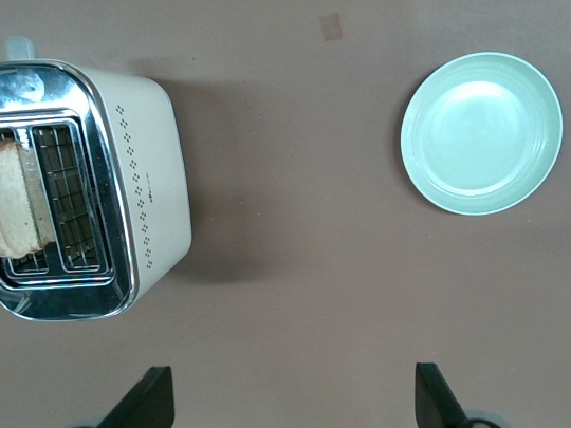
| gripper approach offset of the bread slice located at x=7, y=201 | 19.0cm |
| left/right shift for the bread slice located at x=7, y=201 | 26.1cm left |
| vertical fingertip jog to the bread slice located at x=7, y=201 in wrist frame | 6.1cm up |
